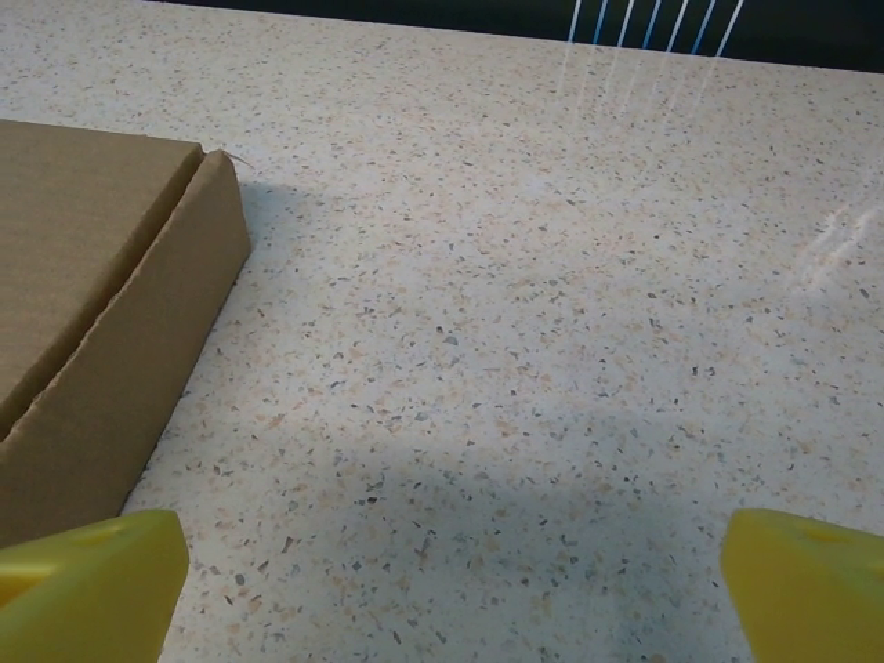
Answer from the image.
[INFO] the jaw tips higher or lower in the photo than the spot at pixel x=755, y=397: lower
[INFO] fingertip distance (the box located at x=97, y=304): 11.9 centimetres
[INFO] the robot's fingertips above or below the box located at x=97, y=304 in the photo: below
